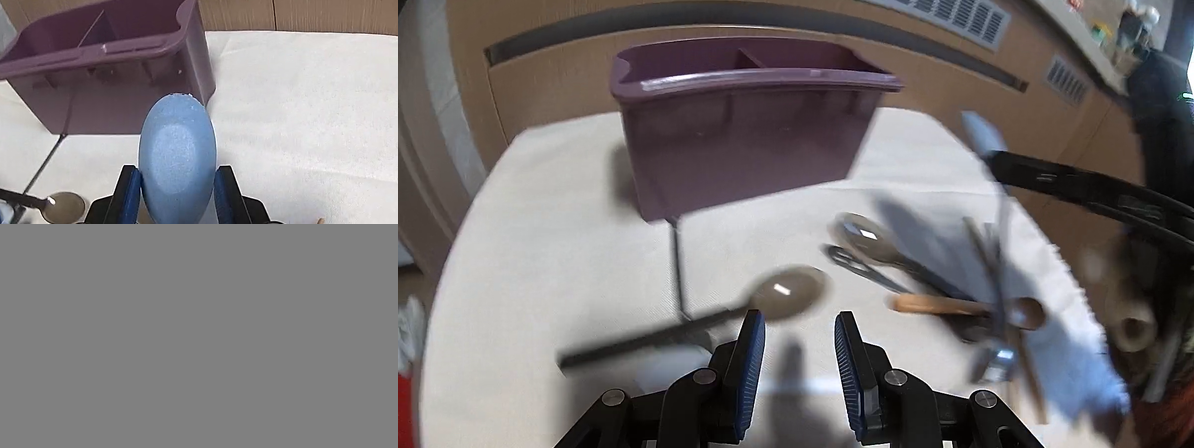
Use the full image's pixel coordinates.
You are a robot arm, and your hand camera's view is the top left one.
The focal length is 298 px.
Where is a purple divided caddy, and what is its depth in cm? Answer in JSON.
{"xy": [110, 58], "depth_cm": 19.2}
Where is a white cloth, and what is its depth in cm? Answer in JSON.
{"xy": [347, 130], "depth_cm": 21.2}
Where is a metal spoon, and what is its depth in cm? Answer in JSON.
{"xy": [64, 206], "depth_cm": 23.1}
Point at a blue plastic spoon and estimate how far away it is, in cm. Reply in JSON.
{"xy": [176, 150], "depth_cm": 12.0}
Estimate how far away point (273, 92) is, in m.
0.266
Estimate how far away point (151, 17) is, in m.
0.259
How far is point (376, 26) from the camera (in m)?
0.277
